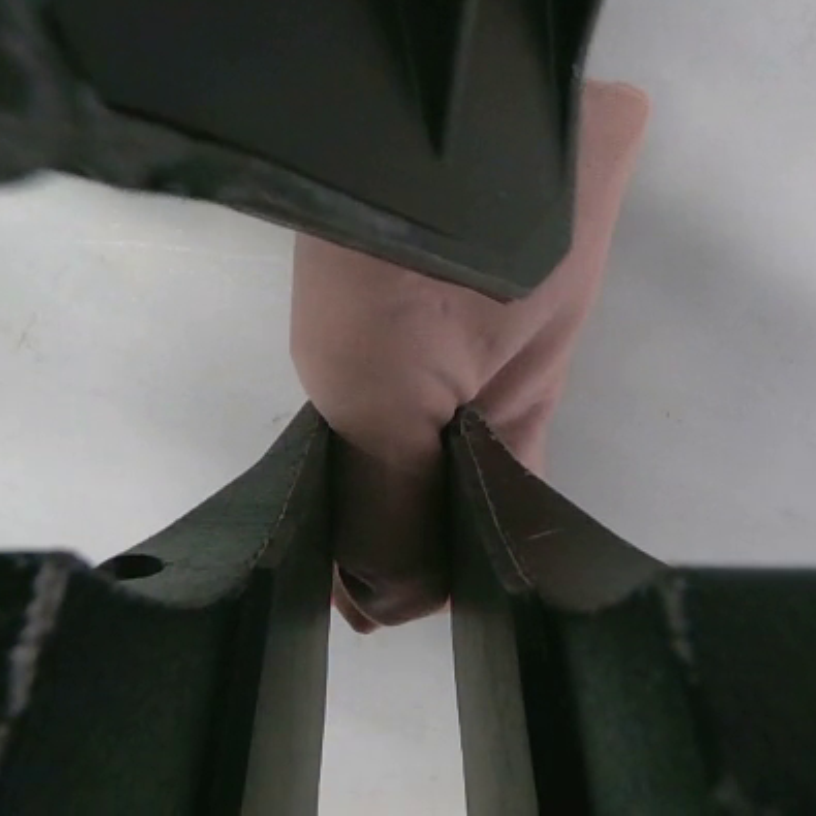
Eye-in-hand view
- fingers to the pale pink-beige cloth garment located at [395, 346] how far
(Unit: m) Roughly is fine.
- 0.03 meters.
